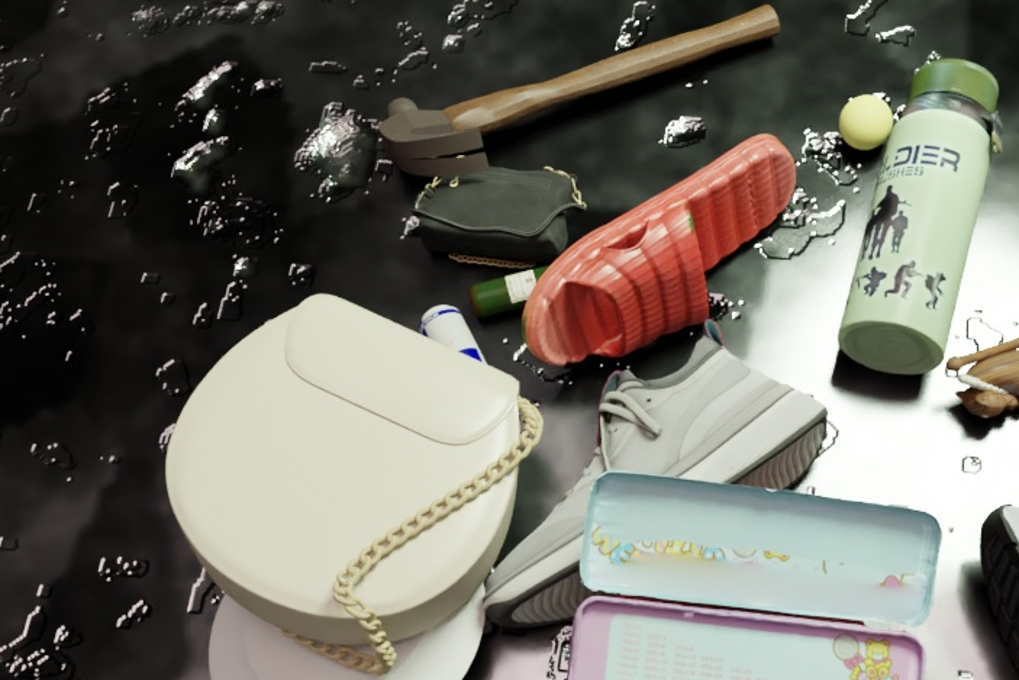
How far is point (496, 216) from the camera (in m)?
0.965
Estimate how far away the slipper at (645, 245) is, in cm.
93.7
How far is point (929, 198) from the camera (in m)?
0.913
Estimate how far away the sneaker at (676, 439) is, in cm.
89.2
